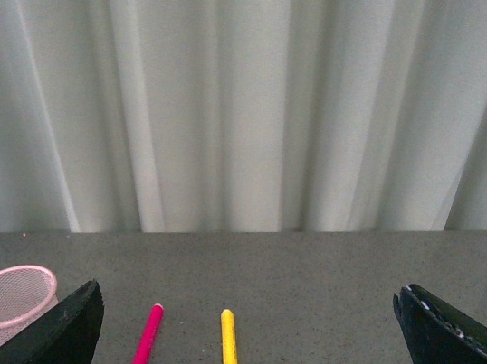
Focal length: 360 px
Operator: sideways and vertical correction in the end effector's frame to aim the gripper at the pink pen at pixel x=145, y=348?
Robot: 8.8 cm to the left and 27.1 cm down
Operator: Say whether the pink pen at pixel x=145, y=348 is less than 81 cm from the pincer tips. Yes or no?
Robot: Yes
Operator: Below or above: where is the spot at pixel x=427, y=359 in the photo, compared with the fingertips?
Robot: Below
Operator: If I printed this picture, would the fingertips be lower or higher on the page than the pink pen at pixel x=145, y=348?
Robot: Higher
